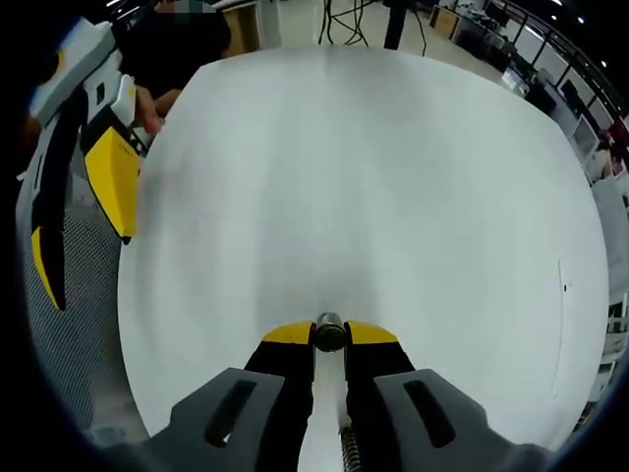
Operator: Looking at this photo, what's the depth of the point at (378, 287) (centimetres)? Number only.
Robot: 14.4
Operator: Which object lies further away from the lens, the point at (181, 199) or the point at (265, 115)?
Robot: point at (265, 115)
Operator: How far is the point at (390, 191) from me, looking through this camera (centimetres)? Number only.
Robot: 16.9
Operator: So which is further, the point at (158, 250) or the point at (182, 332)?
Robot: point at (158, 250)
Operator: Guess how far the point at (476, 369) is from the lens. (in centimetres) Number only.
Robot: 11.7
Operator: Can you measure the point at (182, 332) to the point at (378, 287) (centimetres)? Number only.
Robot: 16.2
